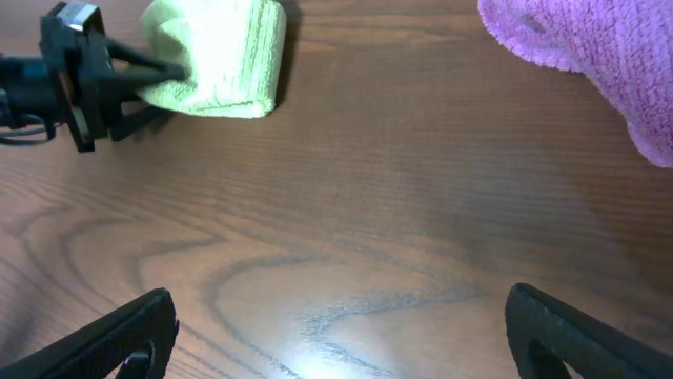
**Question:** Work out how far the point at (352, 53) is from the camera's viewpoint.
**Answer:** Close to 0.287 metres.

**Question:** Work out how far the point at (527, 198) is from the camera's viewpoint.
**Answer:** Close to 0.202 metres.

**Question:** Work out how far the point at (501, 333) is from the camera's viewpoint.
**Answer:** Close to 0.186 metres.

